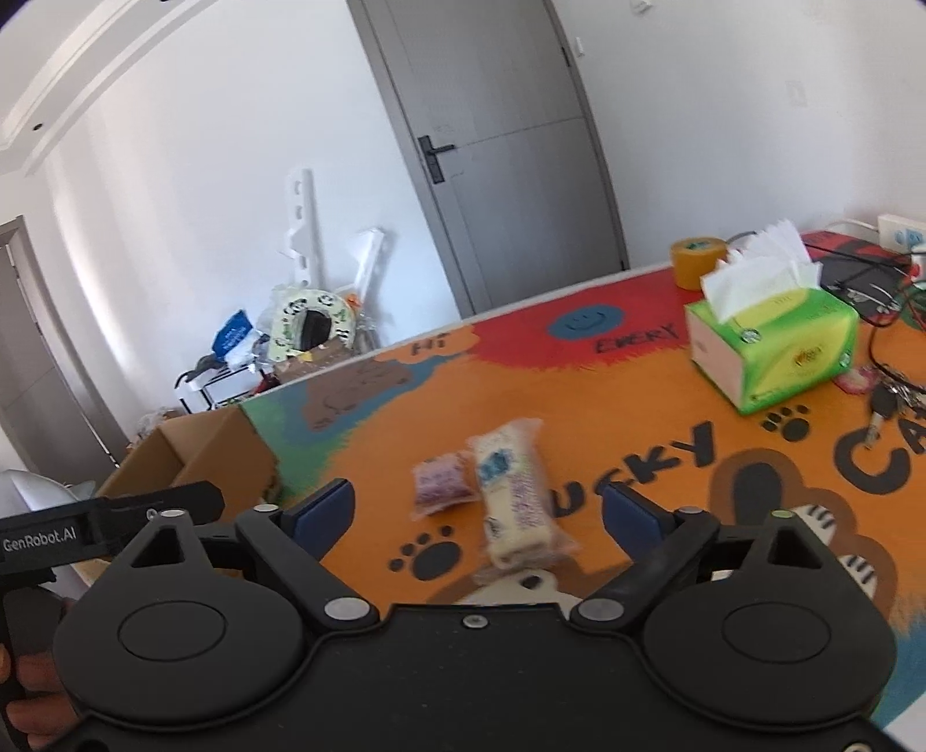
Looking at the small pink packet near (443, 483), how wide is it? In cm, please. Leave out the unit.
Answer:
4
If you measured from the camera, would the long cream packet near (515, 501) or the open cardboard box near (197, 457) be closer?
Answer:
long cream packet
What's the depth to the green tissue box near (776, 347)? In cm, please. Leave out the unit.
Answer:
25
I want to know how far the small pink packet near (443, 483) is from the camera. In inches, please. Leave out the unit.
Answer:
12
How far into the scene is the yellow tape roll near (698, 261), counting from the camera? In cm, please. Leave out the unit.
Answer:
47
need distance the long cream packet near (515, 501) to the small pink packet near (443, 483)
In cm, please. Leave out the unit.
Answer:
7
